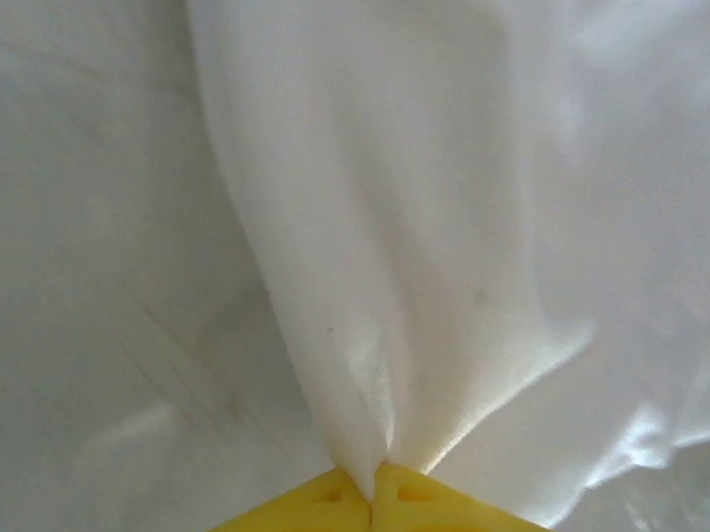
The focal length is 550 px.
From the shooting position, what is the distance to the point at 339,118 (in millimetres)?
118

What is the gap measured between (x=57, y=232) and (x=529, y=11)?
0.117 meters

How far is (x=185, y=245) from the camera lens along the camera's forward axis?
4.29 inches

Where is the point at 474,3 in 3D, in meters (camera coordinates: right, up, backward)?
(0.027, 0.060, -0.125)

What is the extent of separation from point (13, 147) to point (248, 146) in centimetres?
4.0

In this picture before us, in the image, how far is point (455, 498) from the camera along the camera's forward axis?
0.250 ft

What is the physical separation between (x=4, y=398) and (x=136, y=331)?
2.5 centimetres

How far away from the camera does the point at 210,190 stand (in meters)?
0.109

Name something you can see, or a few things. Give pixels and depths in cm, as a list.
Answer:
- white t-shirt (487, 193): 14.1 cm
- pale worktop (56, 304): 9.9 cm

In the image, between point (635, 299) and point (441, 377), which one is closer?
point (441, 377)

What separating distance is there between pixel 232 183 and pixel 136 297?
0.029m

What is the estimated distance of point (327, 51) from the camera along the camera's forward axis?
0.114 meters

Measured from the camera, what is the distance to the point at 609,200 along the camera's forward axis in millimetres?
175

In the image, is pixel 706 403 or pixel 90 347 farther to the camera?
pixel 706 403

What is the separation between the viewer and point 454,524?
2.74 inches

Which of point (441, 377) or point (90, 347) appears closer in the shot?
point (90, 347)

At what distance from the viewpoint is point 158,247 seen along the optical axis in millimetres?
106

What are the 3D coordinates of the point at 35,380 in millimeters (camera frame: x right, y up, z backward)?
(-59, -21, -100)
